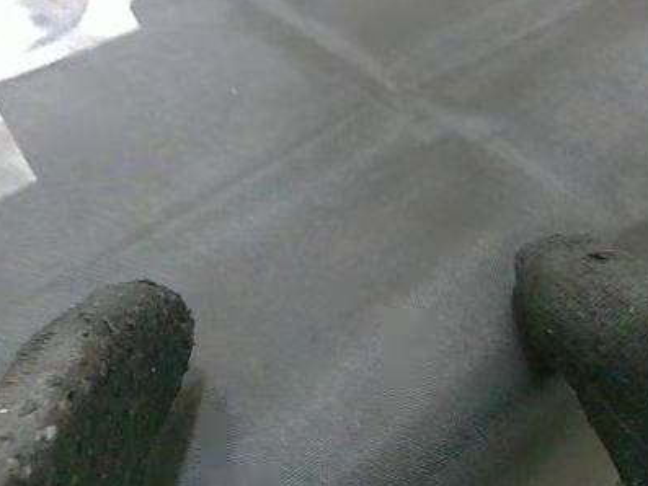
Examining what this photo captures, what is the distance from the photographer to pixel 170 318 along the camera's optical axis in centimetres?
9.8

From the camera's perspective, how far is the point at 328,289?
0.429 ft

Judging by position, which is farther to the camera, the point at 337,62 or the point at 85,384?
the point at 337,62

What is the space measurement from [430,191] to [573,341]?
6.5 cm

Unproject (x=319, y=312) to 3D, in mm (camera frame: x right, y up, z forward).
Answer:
(-1, -14, 127)

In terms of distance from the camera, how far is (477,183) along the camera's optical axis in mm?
147

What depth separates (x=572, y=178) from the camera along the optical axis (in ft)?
0.479

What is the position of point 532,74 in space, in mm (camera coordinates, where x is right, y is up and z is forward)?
(56, 45, 171)

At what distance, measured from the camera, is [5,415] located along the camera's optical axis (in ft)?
0.209

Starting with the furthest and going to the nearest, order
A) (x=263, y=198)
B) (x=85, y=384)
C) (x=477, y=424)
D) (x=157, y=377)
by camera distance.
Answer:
(x=263, y=198)
(x=477, y=424)
(x=157, y=377)
(x=85, y=384)

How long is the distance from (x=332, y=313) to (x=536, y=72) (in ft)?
0.304

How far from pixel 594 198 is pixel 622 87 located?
1.68 inches

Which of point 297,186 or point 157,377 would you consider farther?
point 297,186

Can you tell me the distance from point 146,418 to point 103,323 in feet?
0.047

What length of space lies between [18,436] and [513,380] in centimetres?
8.3

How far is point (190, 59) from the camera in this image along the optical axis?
0.605 feet

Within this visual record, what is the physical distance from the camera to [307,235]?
14.0cm

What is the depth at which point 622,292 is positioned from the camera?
0.078 meters

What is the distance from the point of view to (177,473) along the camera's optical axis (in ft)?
0.353

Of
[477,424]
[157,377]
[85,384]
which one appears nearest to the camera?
[85,384]

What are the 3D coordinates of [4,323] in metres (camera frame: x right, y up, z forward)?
(-0.064, -0.016, 0.130)

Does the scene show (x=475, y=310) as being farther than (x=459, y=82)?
No

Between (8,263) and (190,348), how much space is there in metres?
0.052
